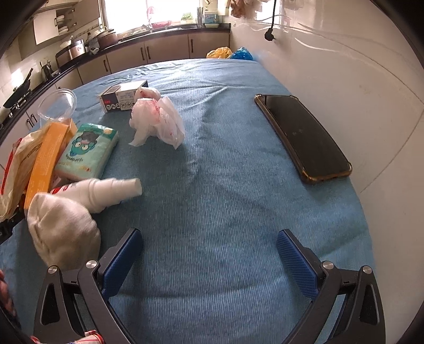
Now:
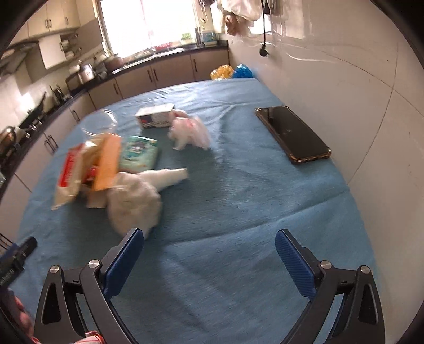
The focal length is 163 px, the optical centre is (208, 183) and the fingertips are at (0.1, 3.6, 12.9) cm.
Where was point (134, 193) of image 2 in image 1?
[52, 230]
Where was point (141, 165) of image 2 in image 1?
[83, 168]
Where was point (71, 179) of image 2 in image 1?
[6, 187]
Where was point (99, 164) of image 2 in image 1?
[34, 168]
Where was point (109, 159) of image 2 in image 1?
[45, 160]
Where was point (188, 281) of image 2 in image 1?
out of view
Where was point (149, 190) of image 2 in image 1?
[75, 223]
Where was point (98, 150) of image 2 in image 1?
[39, 146]
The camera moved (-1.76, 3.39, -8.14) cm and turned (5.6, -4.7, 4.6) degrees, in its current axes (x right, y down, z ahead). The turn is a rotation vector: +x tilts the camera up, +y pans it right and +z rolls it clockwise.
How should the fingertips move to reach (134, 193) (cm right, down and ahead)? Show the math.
Same point in image 1: (52, 230)
Lens distortion: too large to triangulate
Depth by eye ≈ 15.1 cm
Right of the camera ≈ -7.4 cm
Down from the camera ≈ 1.0 cm
From the fingertips = (right, down, depth) - fingertips = (-7.4, 1.0, 15.1) - (0.1, 3.6, 12.9) = (-7.5, -2.6, 2.2) cm
Is that point where the fingertips would close? no
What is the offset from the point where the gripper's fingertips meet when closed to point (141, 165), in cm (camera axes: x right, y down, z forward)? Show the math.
Same point in image 1: (83, 168)
Lens distortion: too large to triangulate
Depth by eye ≈ 22.1 cm
Right of the camera ≈ -9.8 cm
Down from the camera ≈ -2.6 cm
From the fingertips = (right, down, depth) - fingertips = (-9.8, -2.6, 22.1) - (0.1, 3.6, 12.9) = (-9.9, -6.2, 9.2) cm
Is that point where the fingertips would close? no
